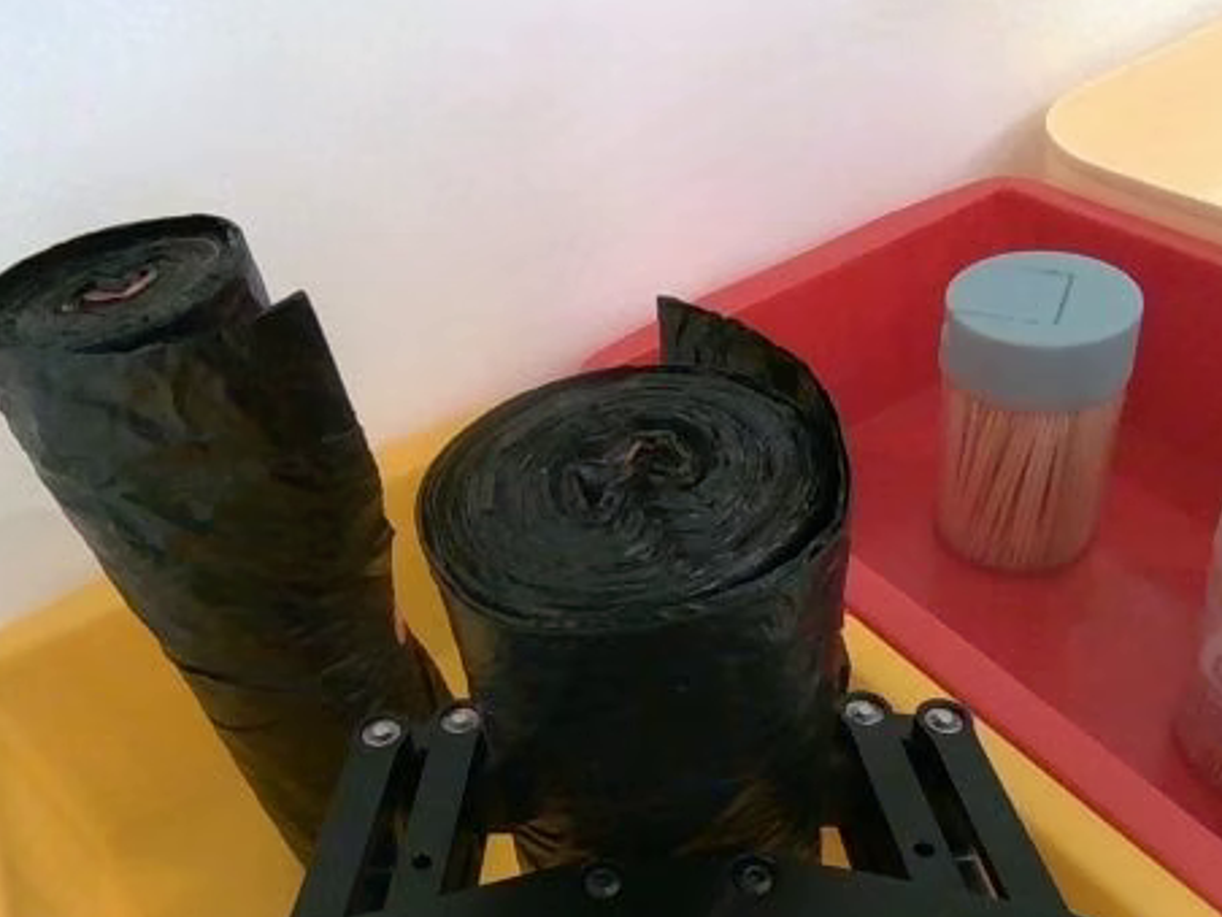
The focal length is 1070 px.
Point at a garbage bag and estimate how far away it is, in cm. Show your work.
Position in the image: (642, 577)
Endpoints: (441, 589), (844, 574)
Span in the image = √((844 - 441)² + (589 - 574)²) = 403 px
Physical span ≈ 4.6 cm
Depth = focal length × physical span / span in the image = 1070 × 4.6 / 403 = 12.2 cm
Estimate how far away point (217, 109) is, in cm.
23.4
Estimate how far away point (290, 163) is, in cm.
24.9
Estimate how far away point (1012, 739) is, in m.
0.197
